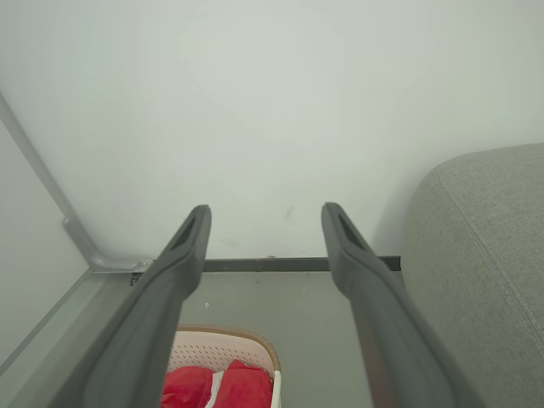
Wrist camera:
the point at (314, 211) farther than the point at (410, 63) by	203 mm
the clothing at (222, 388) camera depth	421 mm
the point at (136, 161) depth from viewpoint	640 mm
